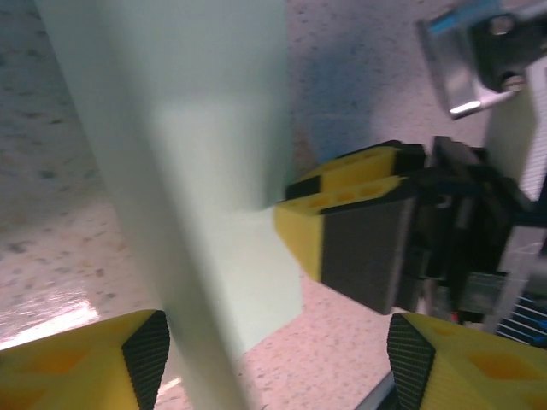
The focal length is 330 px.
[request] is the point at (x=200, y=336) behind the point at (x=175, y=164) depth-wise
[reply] Yes.
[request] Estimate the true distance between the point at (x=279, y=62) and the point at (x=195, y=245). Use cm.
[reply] 9.9
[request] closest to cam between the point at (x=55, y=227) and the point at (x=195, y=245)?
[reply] point at (x=55, y=227)
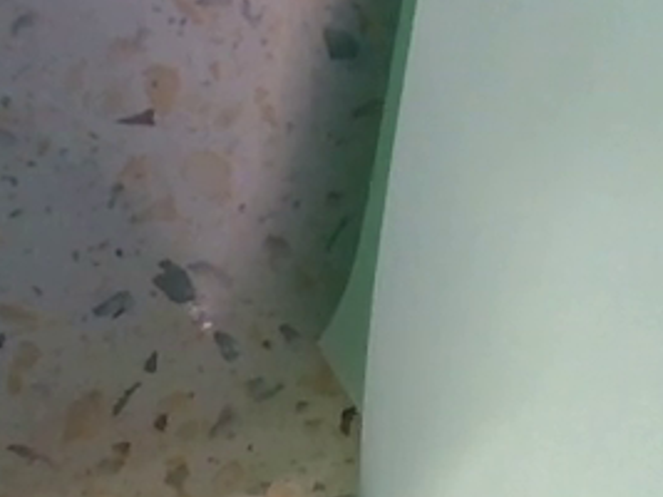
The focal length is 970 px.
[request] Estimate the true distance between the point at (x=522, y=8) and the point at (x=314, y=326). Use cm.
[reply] 3.9
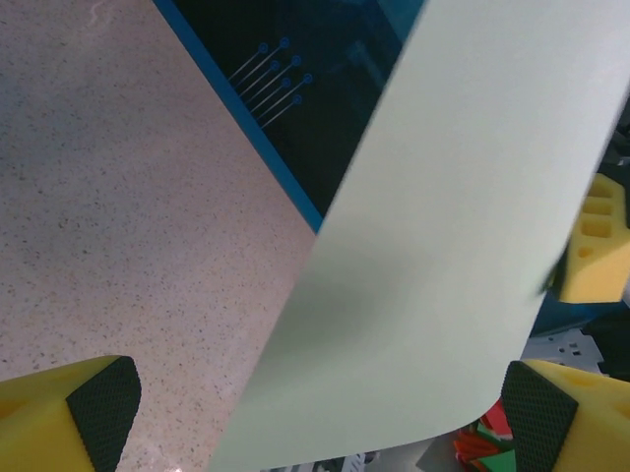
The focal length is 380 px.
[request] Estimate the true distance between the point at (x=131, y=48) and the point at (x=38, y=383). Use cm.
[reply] 59.8
